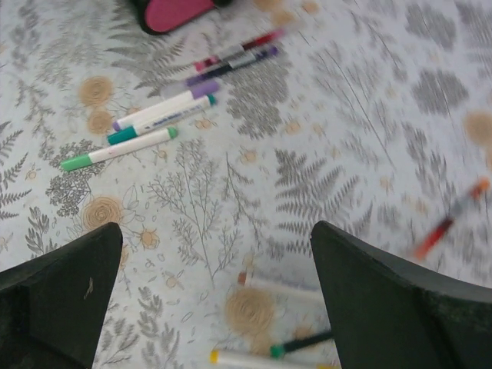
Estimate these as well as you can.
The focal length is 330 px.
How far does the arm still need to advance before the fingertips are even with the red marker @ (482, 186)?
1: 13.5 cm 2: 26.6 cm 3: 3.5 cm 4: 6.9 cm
1: 13.5 cm
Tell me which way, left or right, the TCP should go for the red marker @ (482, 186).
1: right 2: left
1: right
